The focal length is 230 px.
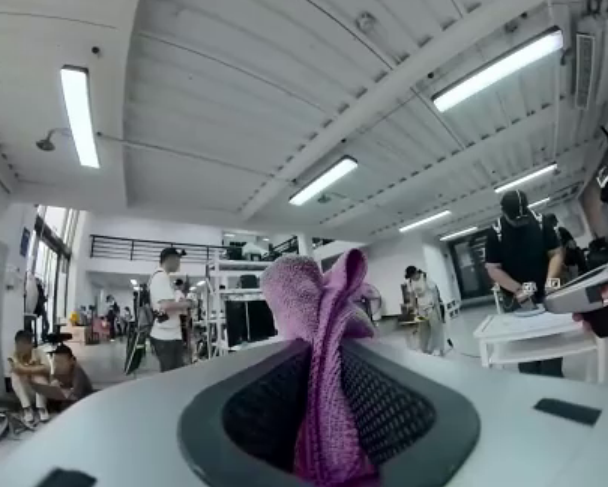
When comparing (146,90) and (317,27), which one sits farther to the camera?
(146,90)

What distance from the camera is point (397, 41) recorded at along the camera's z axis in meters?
1.27

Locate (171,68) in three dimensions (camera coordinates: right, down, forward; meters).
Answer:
(-1.054, -1.329, 1.352)

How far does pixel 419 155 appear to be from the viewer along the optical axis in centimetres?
283.4

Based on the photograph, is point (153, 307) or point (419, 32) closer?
point (419, 32)

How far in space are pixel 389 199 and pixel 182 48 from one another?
12.240ft

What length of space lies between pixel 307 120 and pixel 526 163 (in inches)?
166.91

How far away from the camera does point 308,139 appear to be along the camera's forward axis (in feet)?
7.89

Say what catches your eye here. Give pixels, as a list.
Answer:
- purple cloth (323,381)

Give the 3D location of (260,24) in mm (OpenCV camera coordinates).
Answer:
(-324, -1465, 1143)

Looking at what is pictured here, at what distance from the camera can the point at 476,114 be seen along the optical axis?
2.00 m

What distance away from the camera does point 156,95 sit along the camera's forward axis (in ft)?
5.11

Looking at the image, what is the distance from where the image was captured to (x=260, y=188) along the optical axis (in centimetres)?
339.2

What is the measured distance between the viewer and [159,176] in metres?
2.72

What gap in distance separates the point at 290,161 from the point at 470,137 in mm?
2470

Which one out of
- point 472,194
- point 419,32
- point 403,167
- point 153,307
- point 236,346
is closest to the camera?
point 419,32

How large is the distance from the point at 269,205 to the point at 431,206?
3544mm

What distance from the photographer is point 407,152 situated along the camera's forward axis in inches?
108.37
